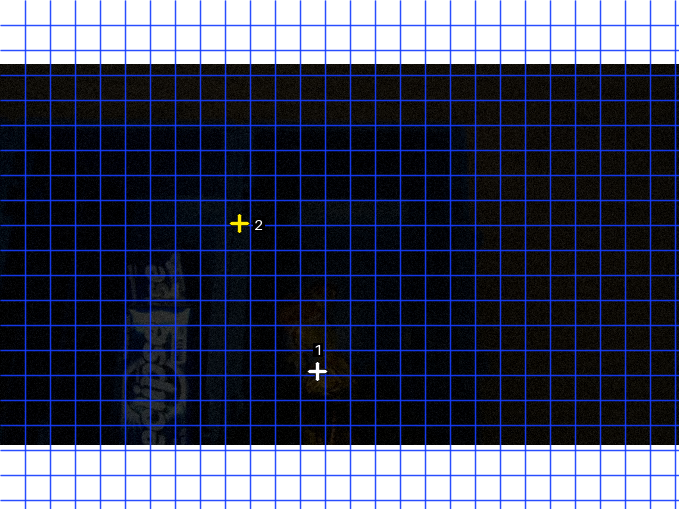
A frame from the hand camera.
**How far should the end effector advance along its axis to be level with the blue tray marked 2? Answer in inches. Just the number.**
2.4

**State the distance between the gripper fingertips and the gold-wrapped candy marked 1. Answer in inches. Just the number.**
0.6

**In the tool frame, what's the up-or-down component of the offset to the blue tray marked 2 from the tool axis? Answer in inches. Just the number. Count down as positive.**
-0.7

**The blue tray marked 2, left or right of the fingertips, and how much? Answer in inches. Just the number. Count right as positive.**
-1.7

